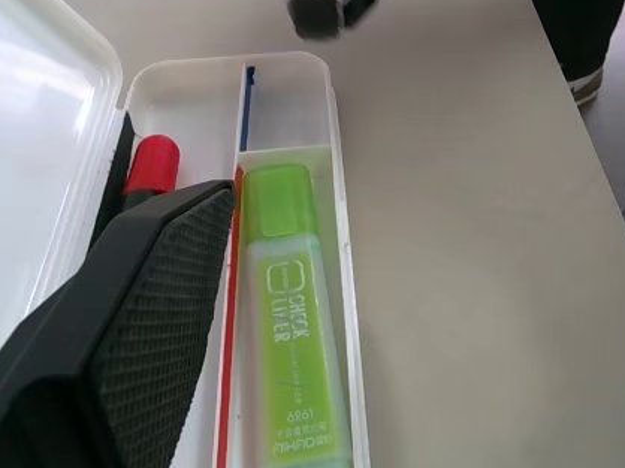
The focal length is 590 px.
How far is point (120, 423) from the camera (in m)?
0.060
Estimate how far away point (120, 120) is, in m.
0.224
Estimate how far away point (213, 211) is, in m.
0.092
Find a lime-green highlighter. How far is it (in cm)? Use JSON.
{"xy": [302, 450], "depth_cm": 15.7}
